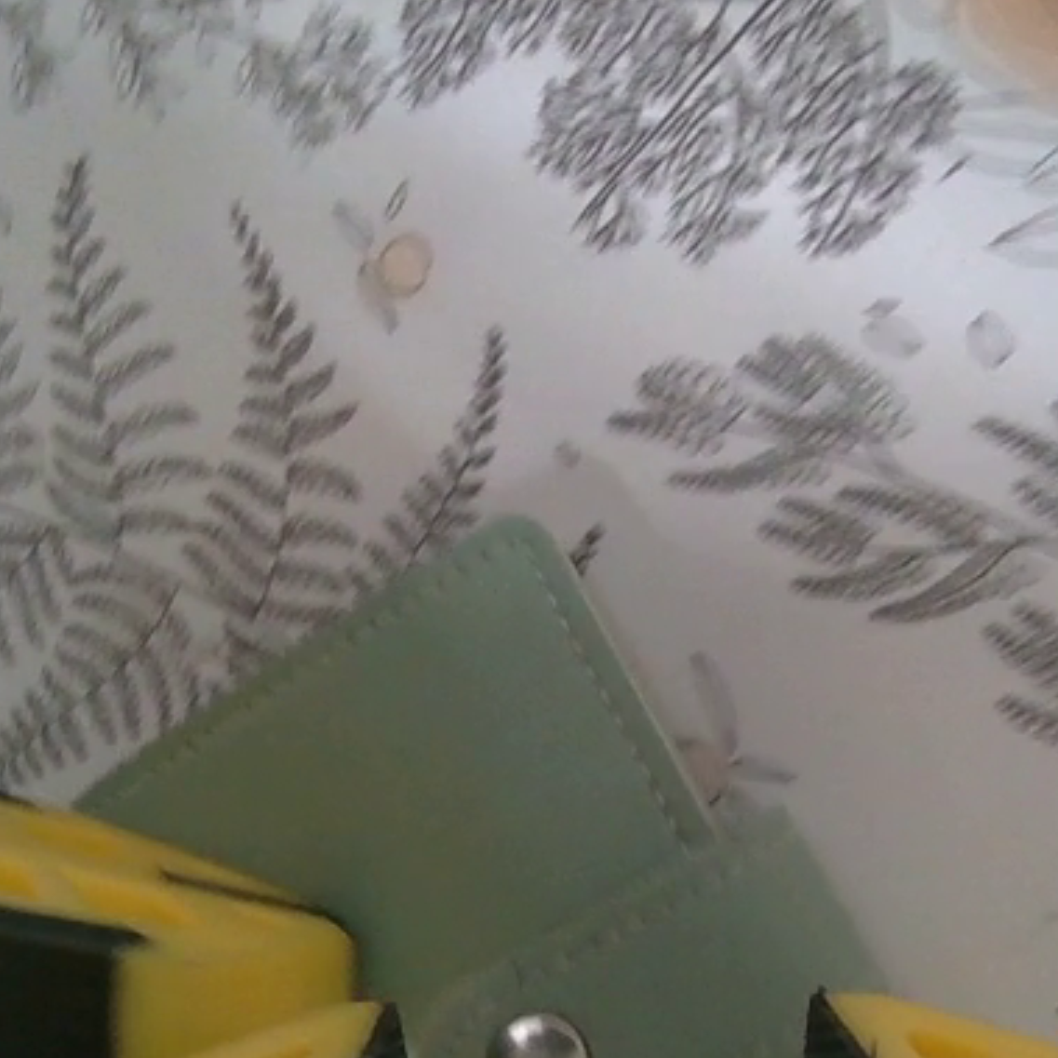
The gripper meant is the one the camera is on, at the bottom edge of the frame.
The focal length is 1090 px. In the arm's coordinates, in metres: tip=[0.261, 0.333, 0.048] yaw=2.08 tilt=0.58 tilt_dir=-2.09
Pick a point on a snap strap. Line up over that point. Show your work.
Snap strap: at (671, 992)
Where the gripper would land: (648, 1008)
Error right in the image ~ 0.003 m
Error up in the image ~ 0.001 m
Image right, in the arm's axes = (cos(yaw), sin(yaw)) = (cos(2.08), sin(2.08)) = (-0.487, 0.873)
Image up, in the arm's axes = (-sin(yaw), cos(yaw)) = (-0.873, -0.487)
Move = error right * image right + error up * image up = 0.003 * (-0.487, 0.873) + 0.001 * (-0.873, -0.487) = (-0.002, 0.002) m
Target = tip + move = (0.261, 0.333) + (-0.002, 0.002) = (0.259, 0.335) m
Length of the move = sqrt((-0.002)**2 + 0.002**2) = 0.003 m
Lined up to begin with (within 0.02 m)? 0.003 < 0.02, so yes
